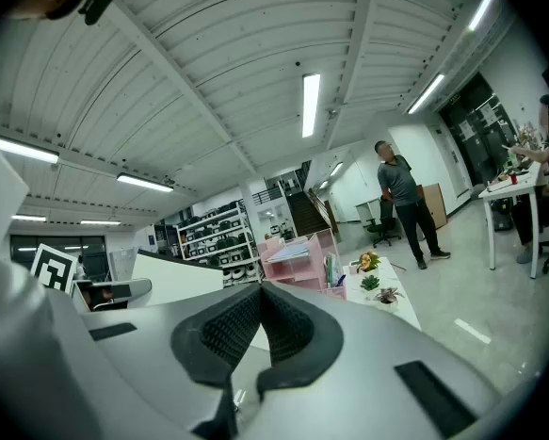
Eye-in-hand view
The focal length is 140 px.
Work out how far the spot at pixel 293,265 is from the spot at pixel 217,182. -> Taking depth into account, the spot at pixel 293,265 and the spot at pixel 217,182 are 3.69 metres apart.
What depth would a depth sensor at the camera report for the spot at pixel 217,182? -> The distance between the camera and the spot at pixel 217,182 comes out to 3.69 metres.
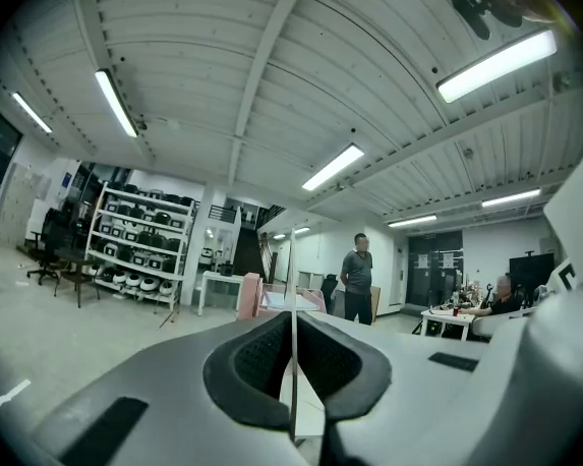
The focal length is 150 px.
Work out how far the spot at pixel 240,266 is from the spot at pixel 357,163. -> Taking depth into account, the spot at pixel 240,266 and the spot at pixel 357,163 are 4.49 metres apart.
What depth would a depth sensor at the camera report for the spot at pixel 270,281? -> The distance between the camera and the spot at pixel 270,281 comes out to 4.83 metres.
